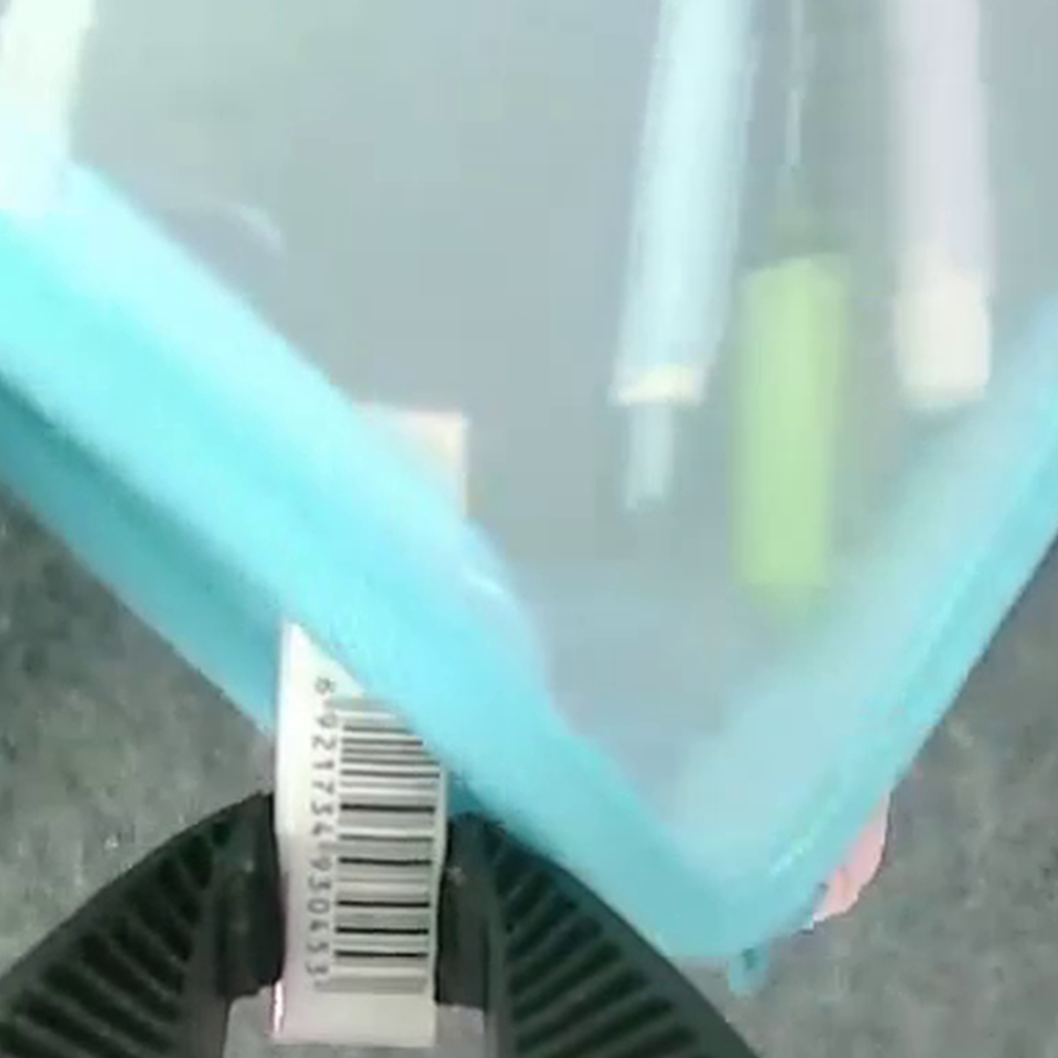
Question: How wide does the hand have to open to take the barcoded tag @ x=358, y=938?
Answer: 1.7 centimeters.

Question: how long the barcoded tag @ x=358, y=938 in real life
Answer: 3.6 centimeters.

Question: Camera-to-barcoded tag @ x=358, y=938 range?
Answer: 12.7 centimeters.

